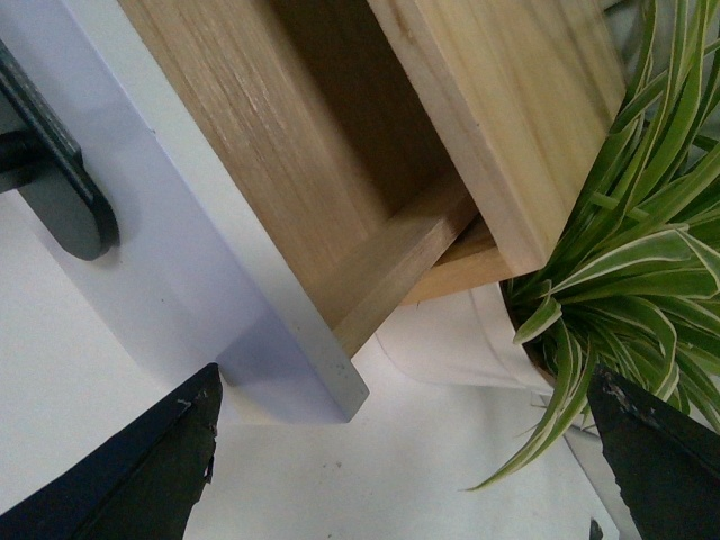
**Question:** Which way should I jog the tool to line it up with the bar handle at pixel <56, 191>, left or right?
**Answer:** left

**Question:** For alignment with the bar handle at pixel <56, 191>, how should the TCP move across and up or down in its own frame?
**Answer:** left: 2.7 inches, up: 1.6 inches

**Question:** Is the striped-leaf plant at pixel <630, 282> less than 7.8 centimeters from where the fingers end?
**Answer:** no

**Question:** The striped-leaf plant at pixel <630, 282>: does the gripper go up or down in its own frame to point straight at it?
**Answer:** down

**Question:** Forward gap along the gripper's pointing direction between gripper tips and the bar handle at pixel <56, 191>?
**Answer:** 0.4 inches

